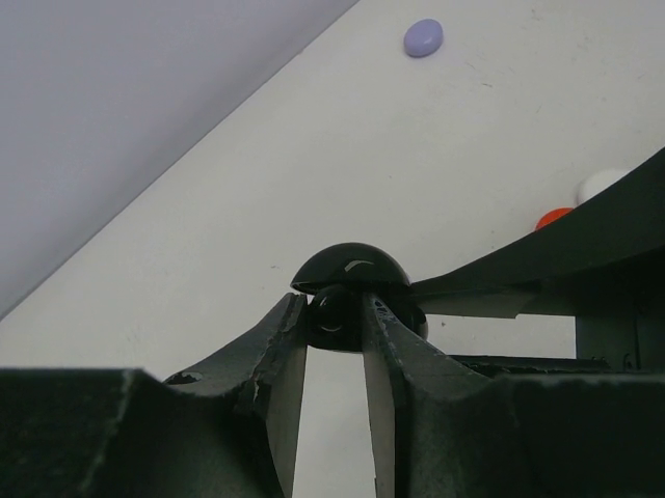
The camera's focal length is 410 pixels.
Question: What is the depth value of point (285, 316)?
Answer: 0.115 m

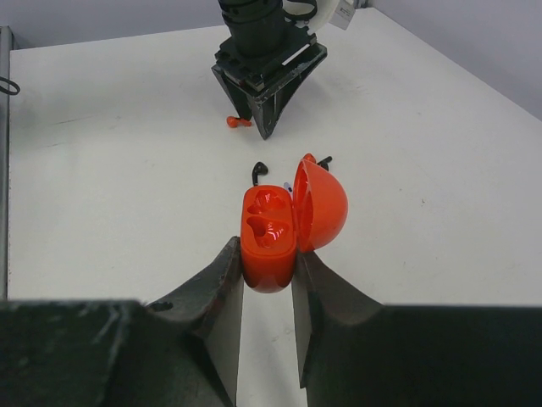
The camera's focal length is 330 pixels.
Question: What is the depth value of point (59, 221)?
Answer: 0.319 m

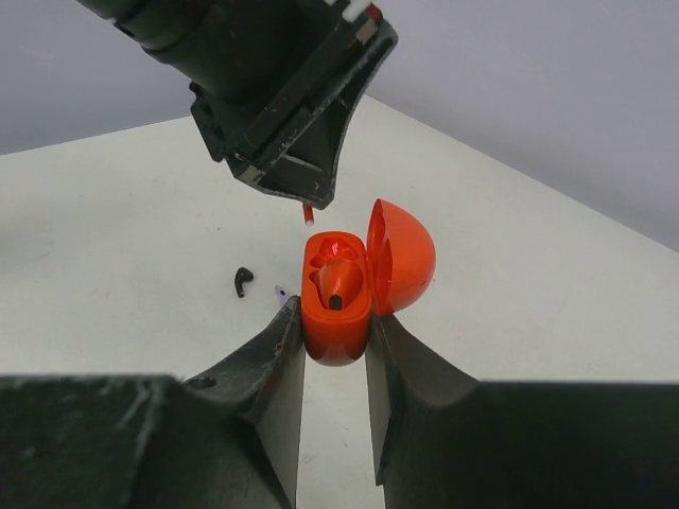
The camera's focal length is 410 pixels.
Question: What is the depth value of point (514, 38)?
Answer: 0.567 m

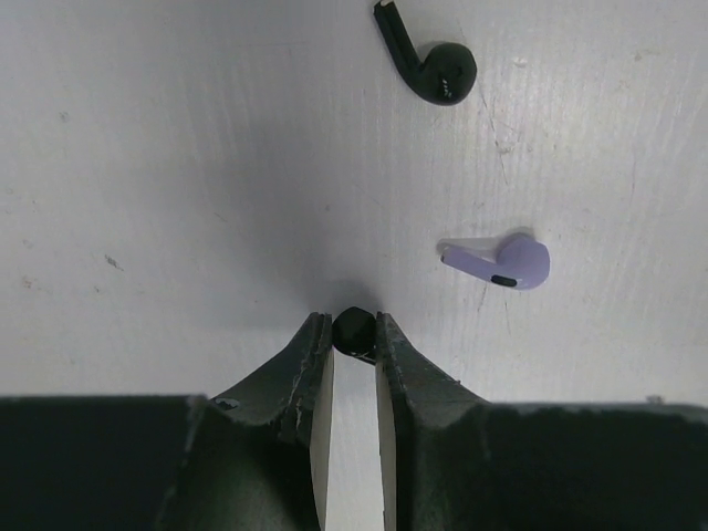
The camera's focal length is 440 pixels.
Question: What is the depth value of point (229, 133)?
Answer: 0.129 m

